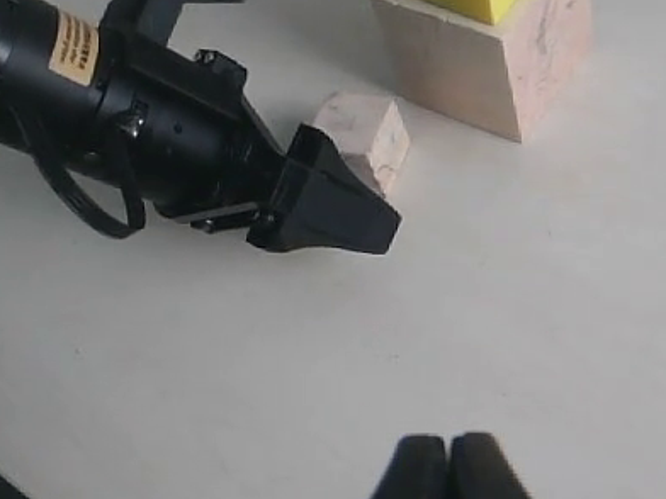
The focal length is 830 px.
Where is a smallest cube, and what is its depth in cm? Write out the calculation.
Pixel: (366, 128)
Endpoints: (337, 93), (400, 167)
Size in the image = √((400 − 337)² + (167 − 93)²) = 97 px
True size ≈ 5.1 cm
Depth = focal length × true size / size in the image = 830 × 5.1 / 97 = 43.6 cm
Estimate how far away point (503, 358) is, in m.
0.394
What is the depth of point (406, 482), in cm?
10.0
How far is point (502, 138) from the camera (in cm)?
46.0
